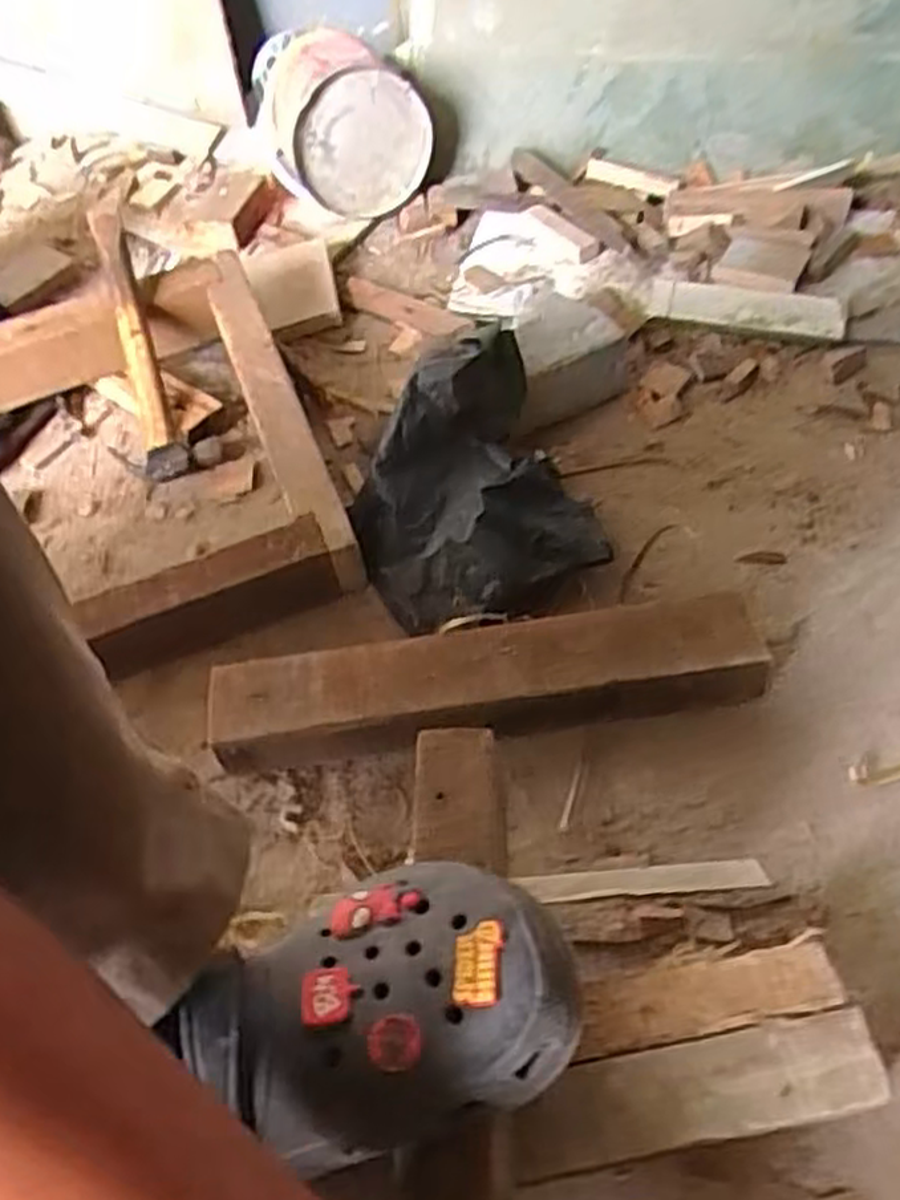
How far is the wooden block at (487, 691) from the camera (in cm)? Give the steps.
Edge pixels: (206, 722), (764, 642)
Real size ~ 38.6 cm
Size in the image = sqrt((764 - 206)**2 + (722 - 642)**2) = 564 px
Focal length ~ 930 px
Distance from the camera = focal length * real size / size in the image = 930 * 38.6 / 564 = 63.6 cm
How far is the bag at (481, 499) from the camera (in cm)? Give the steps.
Edge pixels: (421, 357), (536, 603)
Real size ~ 20.7 cm
Size in the image = sqrt((536 - 421)**2 + (603 - 357)**2) = 272 px
Distance from the camera = focal length * real size / size in the image = 930 * 20.7 / 272 = 70.8 cm
